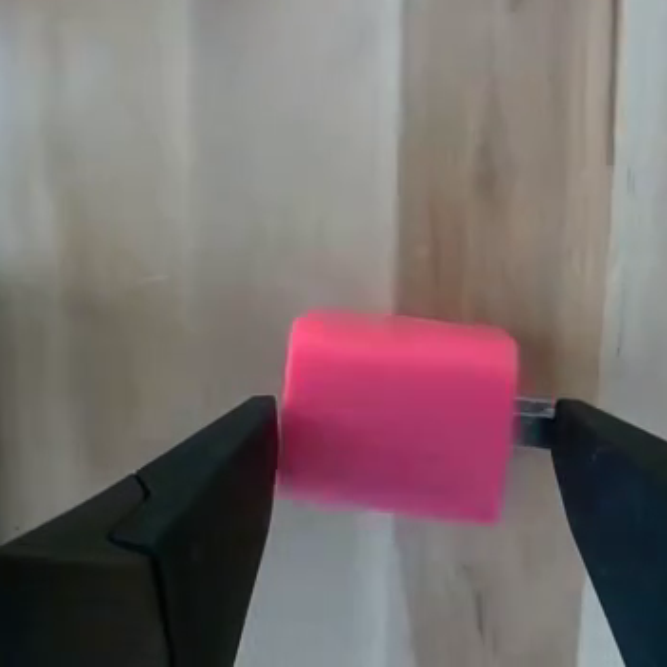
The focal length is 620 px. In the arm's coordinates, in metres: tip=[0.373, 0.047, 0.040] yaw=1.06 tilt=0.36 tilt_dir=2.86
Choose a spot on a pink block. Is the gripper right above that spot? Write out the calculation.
Pink block: at (400, 415)
Going straight down, the gripper lands at: (413, 436)
Offset right in the image ≈ -0.002 m
Offset up in the image ≈ 0.006 m
Image right, in the arm's axes = (cos(yaw), sin(yaw)) = (cos(1.06), sin(1.06)) = (0.489, 0.872)
Image up, in the arm's axes = (-sin(yaw), cos(yaw)) = (-0.872, 0.489)
Move = offset right × image right + offset up × image up = -0.002 × (0.489, 0.872) + 0.006 × (-0.872, 0.489) = (-0.006, 0.001) m
Target = tip + move = (0.373, 0.047) + (-0.006, 0.001) = (0.367, 0.048) m
Distance to move = √((-0.006)² + 0.001²) = 0.006 m
Lined up (within 0.02 m)? 0.006 < 0.02, so yes
